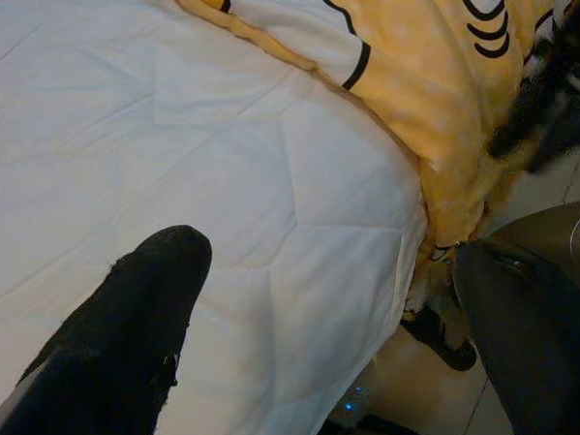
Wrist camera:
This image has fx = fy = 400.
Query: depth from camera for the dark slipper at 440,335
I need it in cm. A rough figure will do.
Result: Estimated at 87 cm.
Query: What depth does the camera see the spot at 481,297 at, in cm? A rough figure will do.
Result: Close to 9 cm.
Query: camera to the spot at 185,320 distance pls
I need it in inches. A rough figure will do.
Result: Estimated at 3 in.
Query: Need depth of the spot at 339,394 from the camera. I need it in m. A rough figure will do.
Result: It's about 0.28 m away.
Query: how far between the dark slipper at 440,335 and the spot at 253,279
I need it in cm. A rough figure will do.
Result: Around 74 cm.
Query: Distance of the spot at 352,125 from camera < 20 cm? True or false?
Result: false
